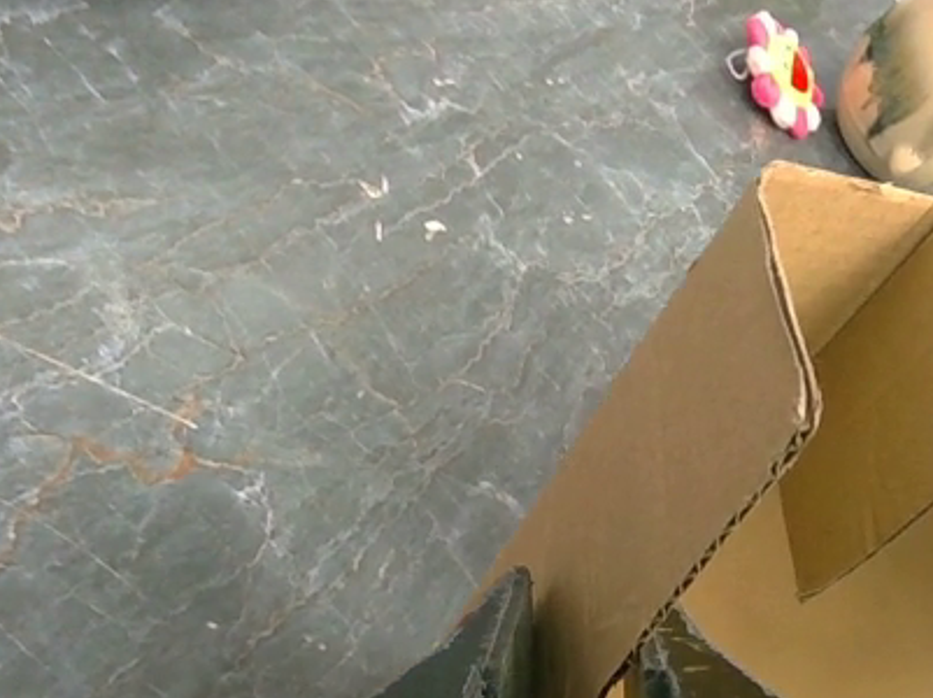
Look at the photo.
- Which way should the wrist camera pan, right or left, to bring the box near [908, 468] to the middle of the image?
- right
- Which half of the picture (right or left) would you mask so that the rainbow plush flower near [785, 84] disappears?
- right
